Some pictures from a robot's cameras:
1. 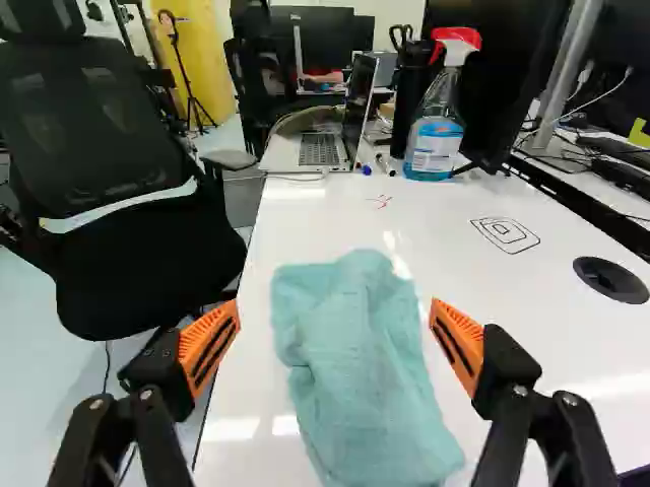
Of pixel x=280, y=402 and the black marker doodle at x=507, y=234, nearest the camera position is pixel x=280, y=402.
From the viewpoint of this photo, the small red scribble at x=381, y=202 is 48.5 cm away.
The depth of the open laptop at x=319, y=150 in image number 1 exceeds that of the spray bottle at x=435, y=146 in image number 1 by 16.6 cm.
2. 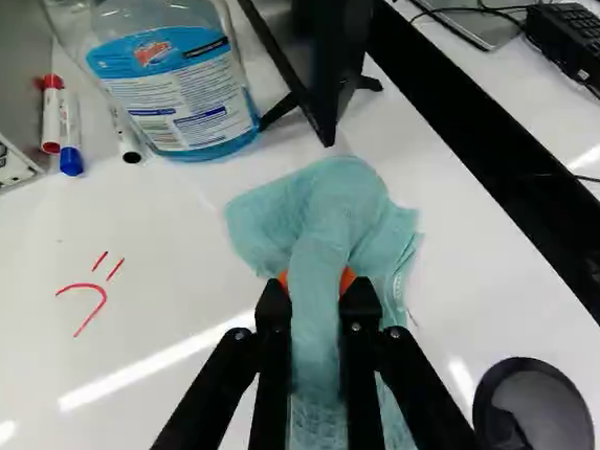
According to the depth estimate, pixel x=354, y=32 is 16.0 cm from the camera.
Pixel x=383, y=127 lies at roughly 27.4 cm from the camera.
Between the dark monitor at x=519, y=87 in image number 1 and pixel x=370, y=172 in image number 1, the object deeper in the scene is pixel x=370, y=172 in image number 1.
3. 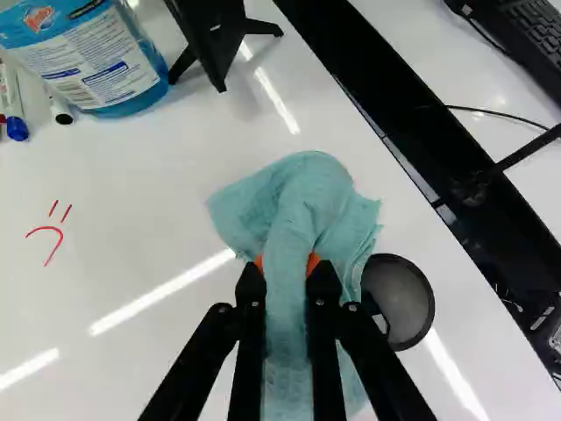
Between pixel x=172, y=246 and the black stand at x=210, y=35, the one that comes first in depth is the black stand at x=210, y=35.
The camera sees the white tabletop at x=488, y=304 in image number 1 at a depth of 29.5 cm.
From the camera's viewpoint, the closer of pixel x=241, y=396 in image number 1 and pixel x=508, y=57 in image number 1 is pixel x=241, y=396 in image number 1.
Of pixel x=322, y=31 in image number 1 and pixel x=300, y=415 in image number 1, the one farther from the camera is pixel x=322, y=31 in image number 1.
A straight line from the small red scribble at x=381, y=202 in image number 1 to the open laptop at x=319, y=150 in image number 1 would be 29.7 cm long.
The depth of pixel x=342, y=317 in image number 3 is 12.0 cm.
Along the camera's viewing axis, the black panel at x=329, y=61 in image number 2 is 16.4 cm out.
